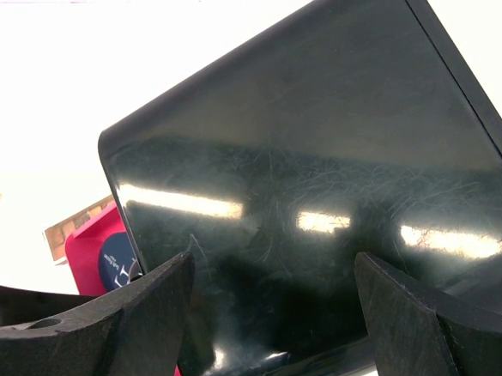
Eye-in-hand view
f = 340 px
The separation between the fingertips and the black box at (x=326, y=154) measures 6cm.
